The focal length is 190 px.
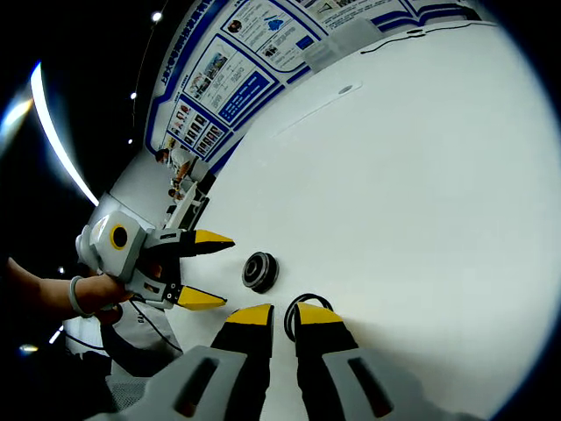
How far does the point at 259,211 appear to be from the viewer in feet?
0.99

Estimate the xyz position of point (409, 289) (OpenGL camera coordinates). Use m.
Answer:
(0.079, -0.046, -0.090)

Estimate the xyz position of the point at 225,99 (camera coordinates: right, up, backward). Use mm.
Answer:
(-805, 1623, -2109)

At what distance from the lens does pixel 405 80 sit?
0.20 meters

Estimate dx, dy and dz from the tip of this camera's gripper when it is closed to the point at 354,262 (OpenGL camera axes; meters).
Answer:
(0.050, 0.026, -0.007)

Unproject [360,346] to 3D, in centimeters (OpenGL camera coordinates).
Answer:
(5.0, -8.3, -9.1)

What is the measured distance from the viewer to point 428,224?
101 millimetres

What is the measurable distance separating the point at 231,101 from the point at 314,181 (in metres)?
2.56

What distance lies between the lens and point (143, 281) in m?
0.16

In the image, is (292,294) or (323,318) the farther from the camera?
(292,294)

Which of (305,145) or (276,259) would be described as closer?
(276,259)

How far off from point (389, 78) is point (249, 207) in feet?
1.24

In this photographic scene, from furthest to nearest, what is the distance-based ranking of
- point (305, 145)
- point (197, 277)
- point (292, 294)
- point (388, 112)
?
point (197, 277) → point (305, 145) → point (388, 112) → point (292, 294)

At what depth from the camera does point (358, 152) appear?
0.20 metres

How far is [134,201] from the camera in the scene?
128.46 inches

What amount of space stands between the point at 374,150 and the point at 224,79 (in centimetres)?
250.3

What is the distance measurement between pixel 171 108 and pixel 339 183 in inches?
134.61

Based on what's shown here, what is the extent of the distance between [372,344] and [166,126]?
12.911ft

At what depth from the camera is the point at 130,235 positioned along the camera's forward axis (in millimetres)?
163

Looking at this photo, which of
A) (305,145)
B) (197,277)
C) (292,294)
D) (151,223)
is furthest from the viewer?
(151,223)

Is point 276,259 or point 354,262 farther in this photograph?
point 276,259

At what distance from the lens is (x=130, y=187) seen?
3.22 m

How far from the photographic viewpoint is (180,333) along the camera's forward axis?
0.921ft

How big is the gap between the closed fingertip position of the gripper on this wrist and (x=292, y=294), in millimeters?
35

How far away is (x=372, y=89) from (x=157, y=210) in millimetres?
4529

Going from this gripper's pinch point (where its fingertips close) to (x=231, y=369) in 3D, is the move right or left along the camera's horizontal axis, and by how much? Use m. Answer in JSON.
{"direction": "left", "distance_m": 0.020}

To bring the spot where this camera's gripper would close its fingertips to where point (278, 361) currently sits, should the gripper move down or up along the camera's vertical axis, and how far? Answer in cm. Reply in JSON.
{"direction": "down", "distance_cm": 6.2}
